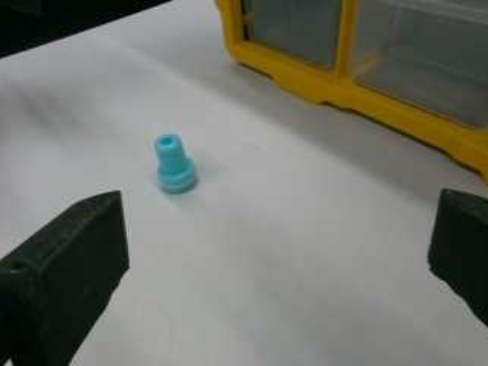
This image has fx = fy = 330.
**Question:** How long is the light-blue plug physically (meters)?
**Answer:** Approximately 0.040m

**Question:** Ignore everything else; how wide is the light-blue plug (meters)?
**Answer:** Approximately 0.022m

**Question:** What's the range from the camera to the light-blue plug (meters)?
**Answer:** Approximately 0.218m

